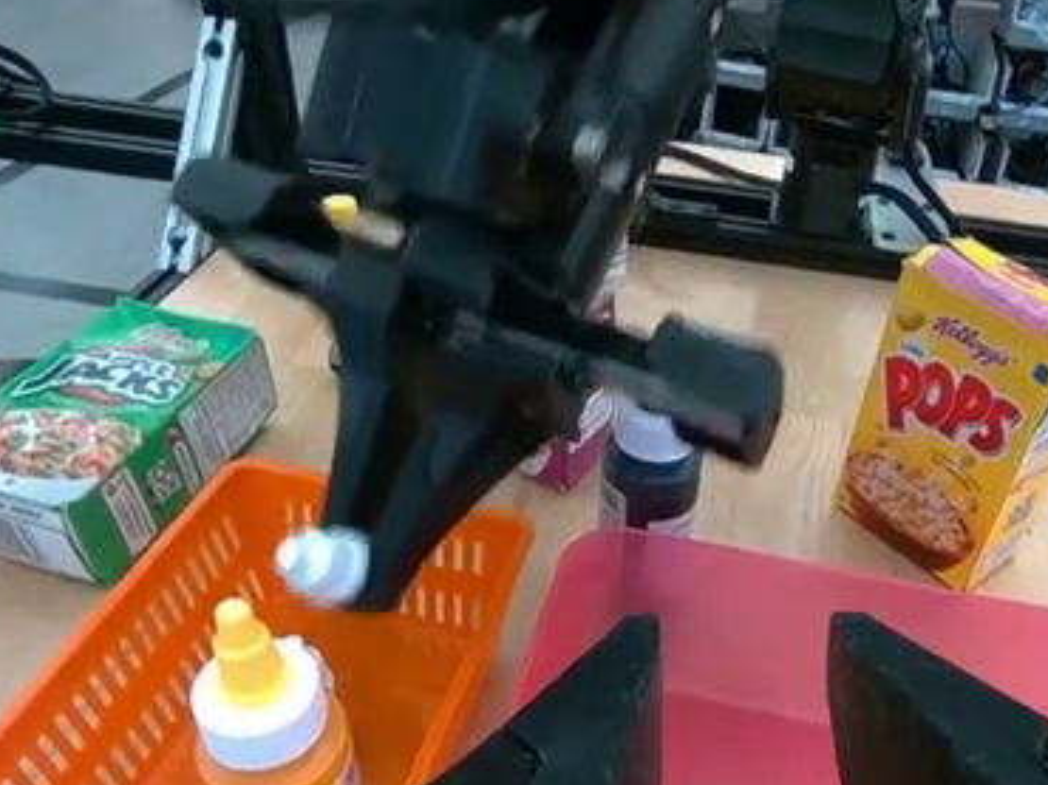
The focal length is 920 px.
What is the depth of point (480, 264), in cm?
23.7
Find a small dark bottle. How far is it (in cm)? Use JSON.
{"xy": [652, 460], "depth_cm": 29.8}
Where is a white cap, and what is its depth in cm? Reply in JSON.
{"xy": [324, 556], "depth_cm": 22.7}
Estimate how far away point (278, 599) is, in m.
0.340
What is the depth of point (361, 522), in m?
0.246
